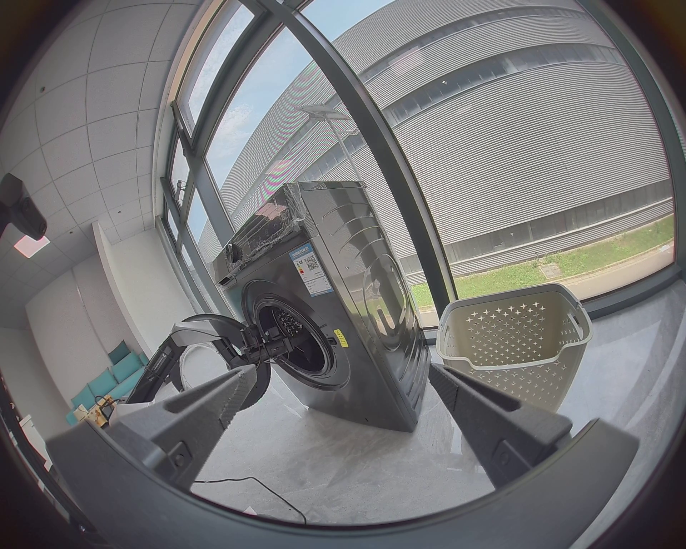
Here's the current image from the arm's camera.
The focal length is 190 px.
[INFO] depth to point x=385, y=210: 77.2 centimeters
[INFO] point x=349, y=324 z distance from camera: 40.0 centimeters
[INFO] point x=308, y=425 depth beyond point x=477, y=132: 26.8 centimeters
